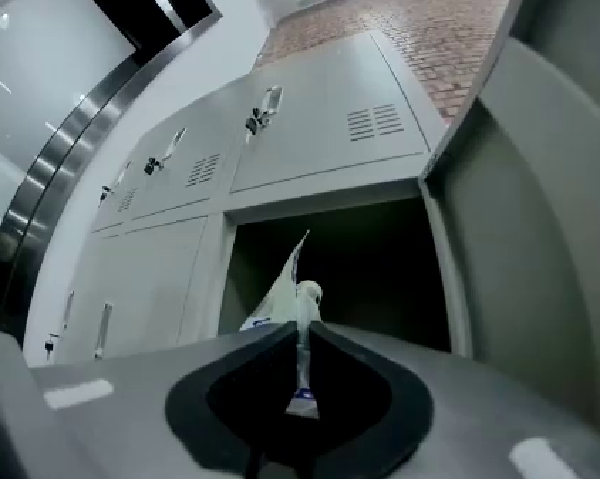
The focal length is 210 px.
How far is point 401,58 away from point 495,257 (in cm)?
37.7

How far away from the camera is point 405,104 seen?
0.767 ft

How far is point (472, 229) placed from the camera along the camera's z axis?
13.2 cm

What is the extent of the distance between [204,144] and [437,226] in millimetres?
435

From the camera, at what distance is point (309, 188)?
24.0cm

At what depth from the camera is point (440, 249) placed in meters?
0.16

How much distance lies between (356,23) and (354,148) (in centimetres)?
213.2

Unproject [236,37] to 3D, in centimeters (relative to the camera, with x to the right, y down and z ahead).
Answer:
(-58.4, -174.1, 137.9)

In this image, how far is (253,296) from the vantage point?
12.30 inches

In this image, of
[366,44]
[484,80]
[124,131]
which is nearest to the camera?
[484,80]

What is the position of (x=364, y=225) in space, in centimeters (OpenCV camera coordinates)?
(8.3, -1.8, 26.7)

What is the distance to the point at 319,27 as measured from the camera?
1.53 metres

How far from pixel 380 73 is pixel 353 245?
0.959 ft

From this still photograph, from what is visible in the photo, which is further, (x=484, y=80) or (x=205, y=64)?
(x=205, y=64)

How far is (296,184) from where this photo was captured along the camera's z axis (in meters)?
0.25

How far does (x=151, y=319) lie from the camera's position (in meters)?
0.26

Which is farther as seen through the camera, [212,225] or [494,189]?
[212,225]

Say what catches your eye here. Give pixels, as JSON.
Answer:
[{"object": "door", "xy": [569, 229]}]
